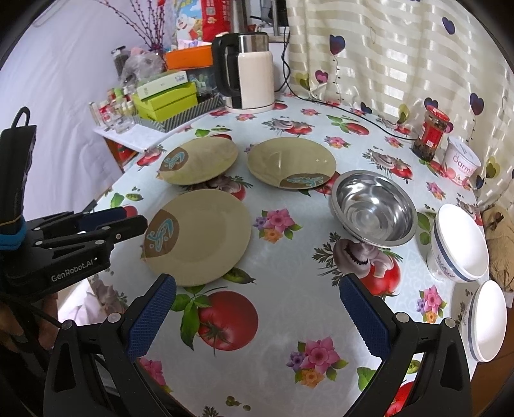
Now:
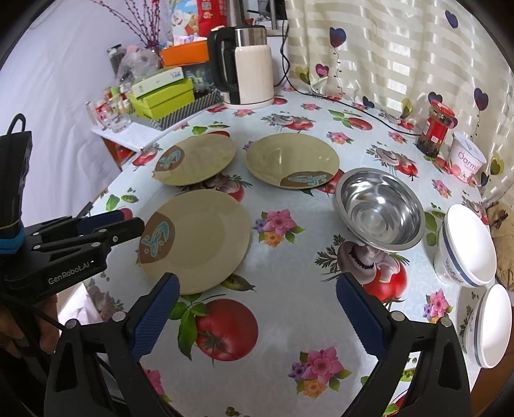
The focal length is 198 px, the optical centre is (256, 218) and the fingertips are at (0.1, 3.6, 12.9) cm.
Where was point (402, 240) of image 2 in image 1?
[395, 237]
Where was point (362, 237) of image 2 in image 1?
[357, 234]
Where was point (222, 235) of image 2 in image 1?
[224, 232]
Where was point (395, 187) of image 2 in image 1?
[388, 188]
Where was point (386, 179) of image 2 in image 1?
[380, 181]
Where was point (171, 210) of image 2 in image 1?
[175, 208]
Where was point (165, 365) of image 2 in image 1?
[168, 355]
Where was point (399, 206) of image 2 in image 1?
[392, 206]
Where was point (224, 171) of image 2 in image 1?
[227, 172]
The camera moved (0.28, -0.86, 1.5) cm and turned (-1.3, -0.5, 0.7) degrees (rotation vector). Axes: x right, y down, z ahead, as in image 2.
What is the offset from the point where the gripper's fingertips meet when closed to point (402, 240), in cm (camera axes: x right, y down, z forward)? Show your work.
Match in image 1: (395, 237)
Lens distortion: too large to triangulate
Depth by eye ≈ 18.9 cm
Right of the camera ≈ 17.5 cm
Down from the camera ≈ 2.7 cm
From the fingertips = (right, down, depth) - fingertips = (17.5, 2.7, 18.9) - (0.1, 3.6, 12.9) = (17.4, -0.9, 6.0) cm
Between the fingers? no
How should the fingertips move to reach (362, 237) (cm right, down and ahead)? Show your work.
Match in image 1: (357, 234)
Lens distortion: too large to triangulate
Depth by eye ≈ 18.2 cm
Right of the camera ≈ 10.9 cm
Down from the camera ≈ 1.9 cm
From the fingertips = (right, down, depth) - fingertips = (10.9, 1.9, 18.2) - (0.1, 3.6, 12.9) = (10.8, -1.7, 5.3) cm
Between the fingers? no
